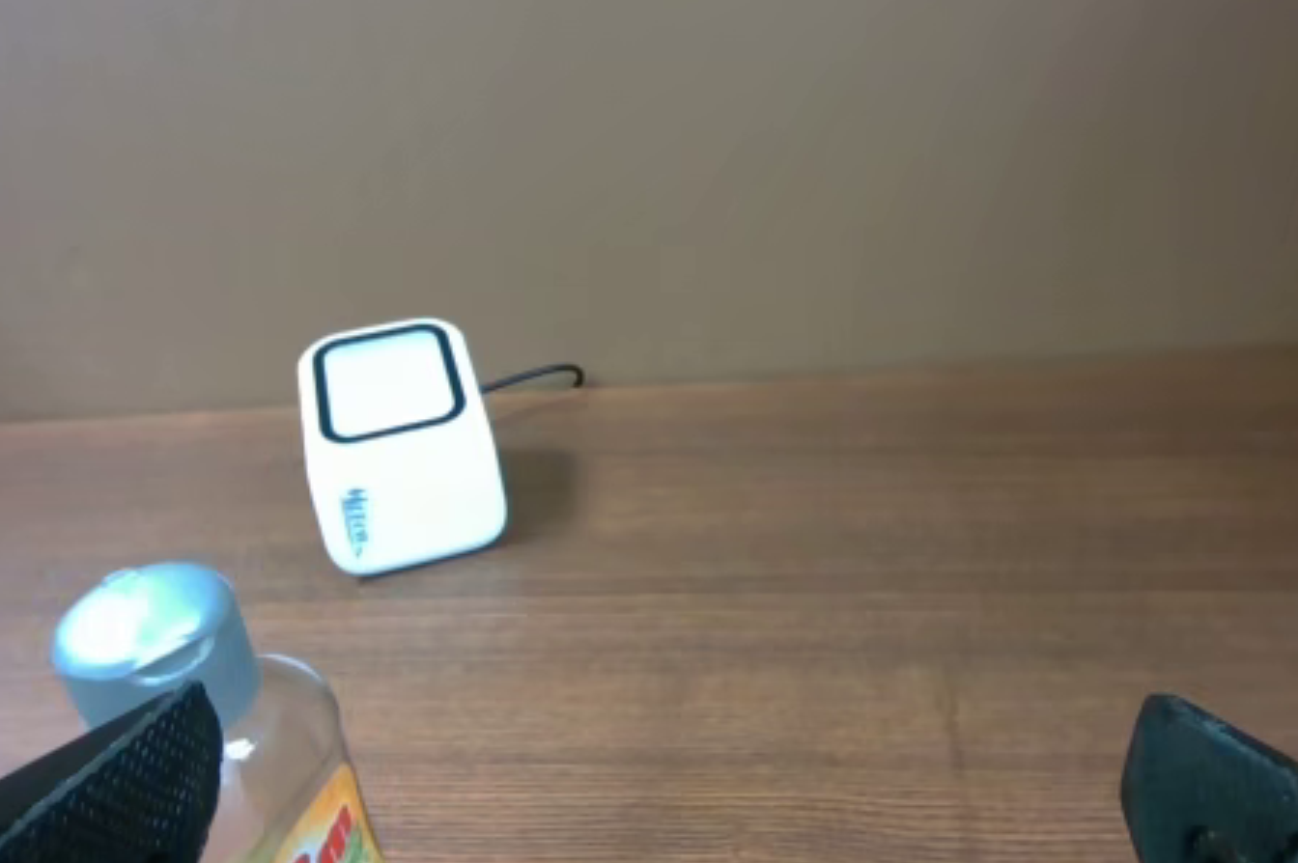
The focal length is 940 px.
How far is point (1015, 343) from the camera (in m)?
0.602
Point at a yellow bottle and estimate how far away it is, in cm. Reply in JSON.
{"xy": [149, 632], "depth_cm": 16.8}
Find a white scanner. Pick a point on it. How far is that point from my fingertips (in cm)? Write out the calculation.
Where the fingertips would meet: at (669, 740), depth: about 9.5 cm
White scanner: at (407, 487), depth: about 45.0 cm
Ahead = object depth - fingertip depth = 45.0 - 9.5 = 35.5 cm
Right of the fingertips: about -12.6 cm
Down from the fingertips: about 1.0 cm
Straight-line distance = sqrt(ahead^2 + right^2 + down^2) = sqrt(35.5^2 + (-12.6)^2 + 1.0^2) = 37.7 cm
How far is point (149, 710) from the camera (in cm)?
8.5
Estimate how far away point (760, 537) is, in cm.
46.0
